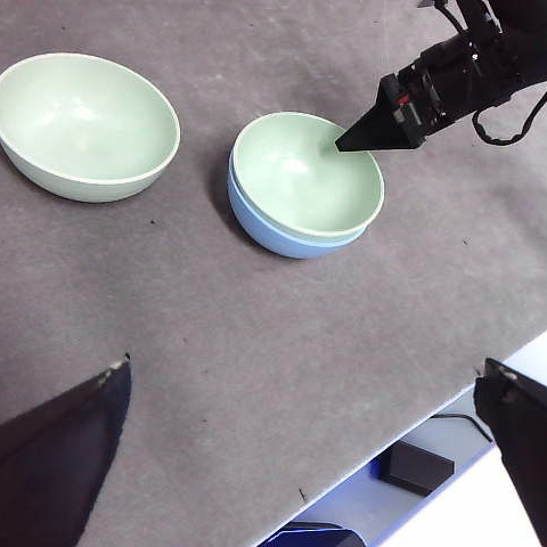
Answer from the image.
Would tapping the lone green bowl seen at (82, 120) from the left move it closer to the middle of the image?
yes

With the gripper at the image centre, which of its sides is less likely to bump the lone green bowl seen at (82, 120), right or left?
right

